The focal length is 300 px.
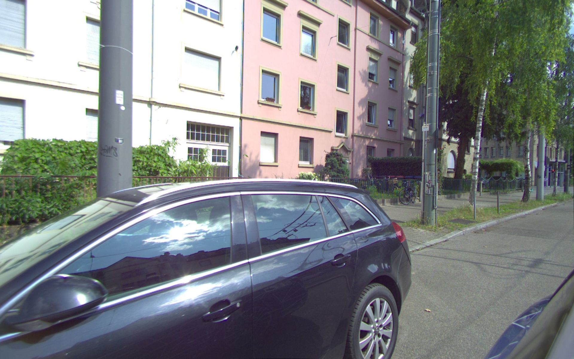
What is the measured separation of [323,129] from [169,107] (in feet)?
32.1

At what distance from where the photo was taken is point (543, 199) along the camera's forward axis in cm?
1810

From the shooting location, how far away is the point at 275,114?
16.5 m

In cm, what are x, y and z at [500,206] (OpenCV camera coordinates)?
(1003, 135, 1367)

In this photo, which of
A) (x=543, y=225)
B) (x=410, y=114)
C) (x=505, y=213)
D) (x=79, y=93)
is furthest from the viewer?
(x=410, y=114)

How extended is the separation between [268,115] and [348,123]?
23.2 ft

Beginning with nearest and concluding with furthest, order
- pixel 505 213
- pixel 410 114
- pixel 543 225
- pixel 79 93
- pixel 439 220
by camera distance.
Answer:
pixel 439 220 → pixel 543 225 → pixel 79 93 → pixel 505 213 → pixel 410 114

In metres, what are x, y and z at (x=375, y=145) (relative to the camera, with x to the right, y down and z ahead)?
(7.15, -2.26, 23.03)

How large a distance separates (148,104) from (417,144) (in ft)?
76.4

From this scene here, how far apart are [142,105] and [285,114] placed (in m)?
7.69

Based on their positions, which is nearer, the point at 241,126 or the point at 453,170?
the point at 241,126

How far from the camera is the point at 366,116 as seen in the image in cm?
2197

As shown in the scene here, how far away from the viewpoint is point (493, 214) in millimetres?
10994

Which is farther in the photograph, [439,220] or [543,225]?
[543,225]

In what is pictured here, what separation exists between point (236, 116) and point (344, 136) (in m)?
8.77

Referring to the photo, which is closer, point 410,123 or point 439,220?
point 439,220

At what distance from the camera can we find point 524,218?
446 inches

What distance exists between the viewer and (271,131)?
1638cm

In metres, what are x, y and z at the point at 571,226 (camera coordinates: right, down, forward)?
(9.09, 1.52, 9.37)

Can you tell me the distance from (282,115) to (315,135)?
286cm

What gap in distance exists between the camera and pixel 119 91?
3.22m

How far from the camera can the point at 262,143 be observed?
641 inches

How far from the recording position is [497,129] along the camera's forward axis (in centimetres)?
2197
